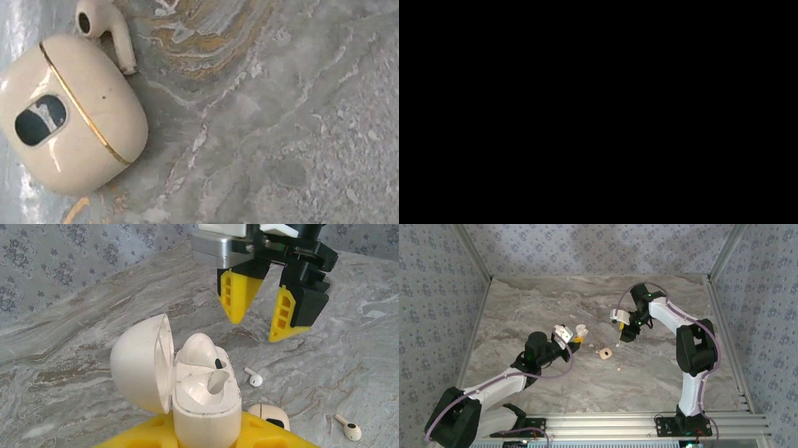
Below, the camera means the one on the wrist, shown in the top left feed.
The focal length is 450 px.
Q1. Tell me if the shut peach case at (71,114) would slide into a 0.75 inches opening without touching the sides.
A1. No.

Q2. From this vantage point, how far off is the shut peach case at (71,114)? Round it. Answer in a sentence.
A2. It's 6 inches away.

